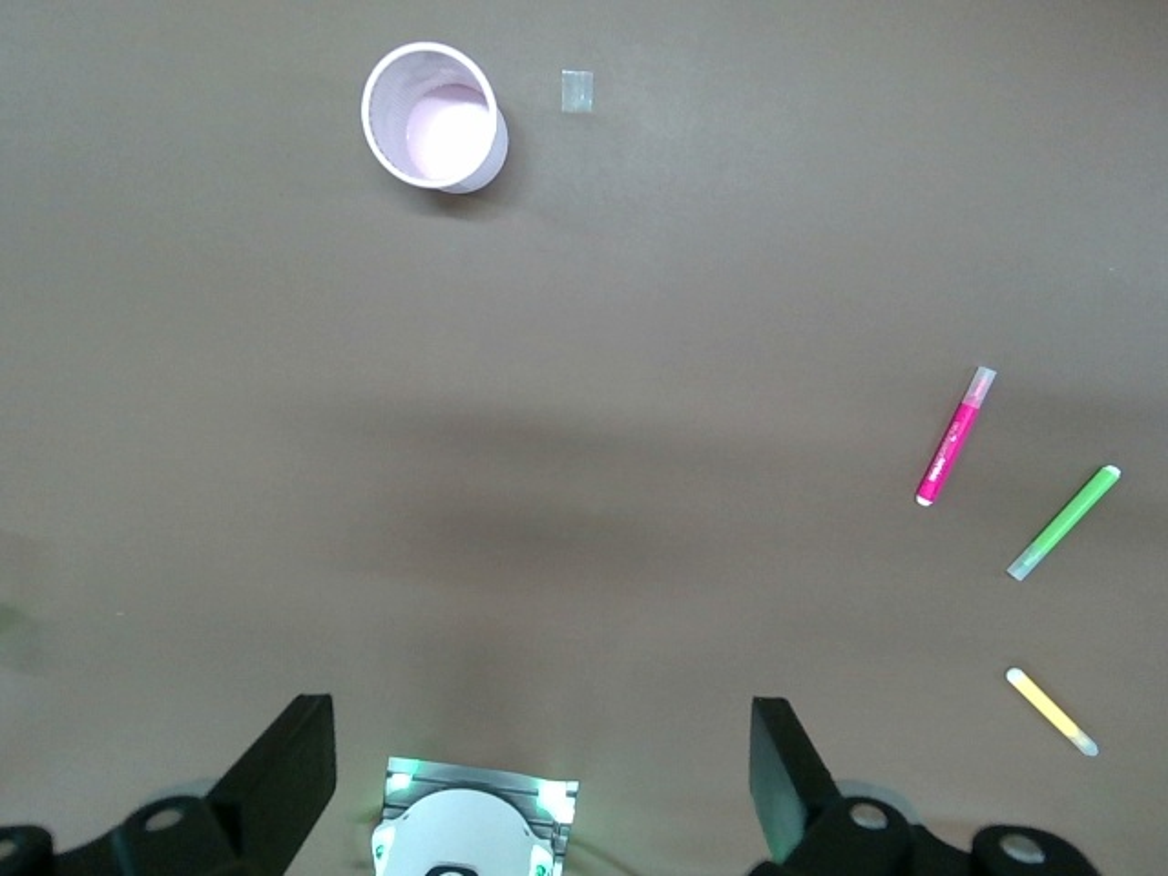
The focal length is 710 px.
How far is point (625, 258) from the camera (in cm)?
58.7
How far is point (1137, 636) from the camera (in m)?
0.68
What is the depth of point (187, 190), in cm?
57.0
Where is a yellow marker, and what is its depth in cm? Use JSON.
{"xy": [1015, 676], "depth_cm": 68.7}
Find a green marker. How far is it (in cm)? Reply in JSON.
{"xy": [1105, 479], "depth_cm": 63.2}
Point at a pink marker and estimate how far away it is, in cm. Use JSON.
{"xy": [968, 411], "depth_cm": 61.4}
